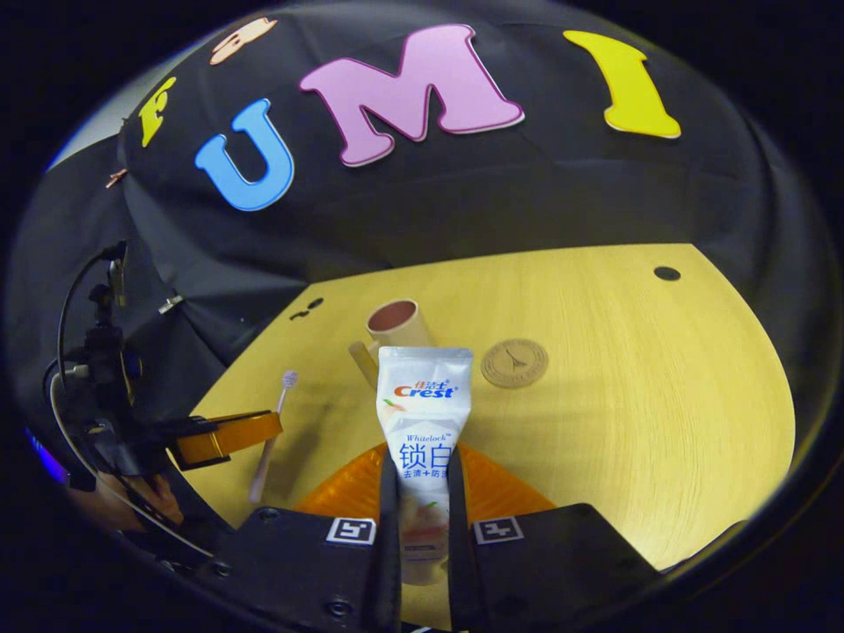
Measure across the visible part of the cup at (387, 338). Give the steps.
Actual span ~ 10.7 cm
Endpoints: (355, 361), (421, 315)
Span in pixels = sqrt((421 - 355)**2 + (361 - 315)**2) = 80 px
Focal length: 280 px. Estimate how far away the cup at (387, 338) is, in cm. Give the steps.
Depth = focal length * actual span / span in pixels = 280 * 10.7 / 80 = 37.5 cm
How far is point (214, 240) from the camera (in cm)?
77.1
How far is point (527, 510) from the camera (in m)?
0.076
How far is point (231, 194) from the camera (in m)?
0.592
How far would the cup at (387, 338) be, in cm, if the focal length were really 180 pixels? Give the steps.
Depth = focal length * actual span / span in pixels = 180 * 10.7 / 80 = 24.1 cm
